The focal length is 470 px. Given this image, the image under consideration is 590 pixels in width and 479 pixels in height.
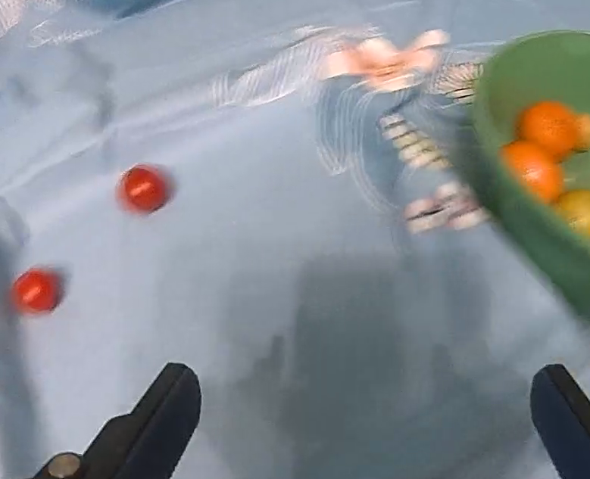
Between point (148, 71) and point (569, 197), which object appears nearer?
point (569, 197)

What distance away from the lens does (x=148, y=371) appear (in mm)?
230

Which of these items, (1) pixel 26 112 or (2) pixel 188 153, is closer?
(2) pixel 188 153

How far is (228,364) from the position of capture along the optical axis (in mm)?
227

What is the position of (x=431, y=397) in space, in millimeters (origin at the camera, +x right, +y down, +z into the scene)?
(60, 72, 196)

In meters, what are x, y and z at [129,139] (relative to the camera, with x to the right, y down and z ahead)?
(-0.118, -0.069, 0.308)

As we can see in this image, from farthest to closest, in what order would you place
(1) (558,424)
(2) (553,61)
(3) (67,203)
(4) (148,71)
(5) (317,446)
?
1. (4) (148,71)
2. (3) (67,203)
3. (2) (553,61)
4. (5) (317,446)
5. (1) (558,424)

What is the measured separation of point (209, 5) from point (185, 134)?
238 millimetres

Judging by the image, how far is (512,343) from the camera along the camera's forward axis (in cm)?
18.9

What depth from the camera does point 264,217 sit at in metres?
0.280

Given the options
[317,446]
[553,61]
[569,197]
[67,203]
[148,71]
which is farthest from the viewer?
[148,71]

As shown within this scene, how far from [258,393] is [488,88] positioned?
19.9 centimetres

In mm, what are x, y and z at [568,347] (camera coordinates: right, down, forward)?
(120, 49, 176)

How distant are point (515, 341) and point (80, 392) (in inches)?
8.83

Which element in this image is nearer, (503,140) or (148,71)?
(503,140)

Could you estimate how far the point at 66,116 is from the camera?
32.6cm

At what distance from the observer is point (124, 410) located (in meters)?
0.218

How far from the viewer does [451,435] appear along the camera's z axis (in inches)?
6.92

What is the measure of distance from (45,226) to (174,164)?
106 mm

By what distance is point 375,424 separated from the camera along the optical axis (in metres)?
0.195

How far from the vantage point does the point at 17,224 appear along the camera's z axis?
0.967ft

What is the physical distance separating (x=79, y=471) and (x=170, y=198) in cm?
24.2

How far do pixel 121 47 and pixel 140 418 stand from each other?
1.460 feet
